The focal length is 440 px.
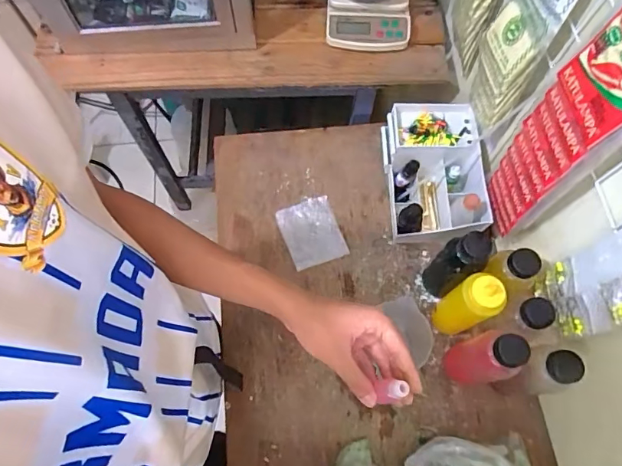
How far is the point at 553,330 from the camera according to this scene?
0.591 metres

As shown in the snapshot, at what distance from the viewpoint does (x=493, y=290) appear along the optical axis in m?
0.575

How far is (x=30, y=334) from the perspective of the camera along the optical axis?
0.806 ft

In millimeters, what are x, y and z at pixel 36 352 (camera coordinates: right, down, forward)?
(-152, 67, 247)

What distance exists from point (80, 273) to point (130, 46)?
67.1cm

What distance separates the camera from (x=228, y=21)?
0.790 metres

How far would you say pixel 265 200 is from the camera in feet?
2.689

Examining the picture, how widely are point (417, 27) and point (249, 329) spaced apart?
2.148 ft

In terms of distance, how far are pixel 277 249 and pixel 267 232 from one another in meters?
0.036

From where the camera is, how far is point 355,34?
0.829 m

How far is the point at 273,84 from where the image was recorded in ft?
2.703

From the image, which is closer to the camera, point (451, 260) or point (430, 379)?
point (451, 260)

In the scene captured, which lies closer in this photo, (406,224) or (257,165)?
(406,224)

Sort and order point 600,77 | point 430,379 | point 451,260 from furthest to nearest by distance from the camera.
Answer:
point 430,379
point 451,260
point 600,77

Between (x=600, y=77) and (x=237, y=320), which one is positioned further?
(x=237, y=320)

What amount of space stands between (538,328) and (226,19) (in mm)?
705

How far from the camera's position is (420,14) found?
87.4 cm

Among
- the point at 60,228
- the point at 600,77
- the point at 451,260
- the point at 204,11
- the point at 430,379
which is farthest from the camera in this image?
the point at 204,11

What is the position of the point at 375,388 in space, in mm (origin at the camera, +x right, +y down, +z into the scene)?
(66, 158, 454)

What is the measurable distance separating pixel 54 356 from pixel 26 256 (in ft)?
0.201

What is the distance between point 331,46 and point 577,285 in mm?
588

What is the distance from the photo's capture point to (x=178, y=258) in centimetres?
46.3

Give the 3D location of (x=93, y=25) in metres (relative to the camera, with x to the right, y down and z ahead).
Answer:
(-0.374, -0.356, 0.763)
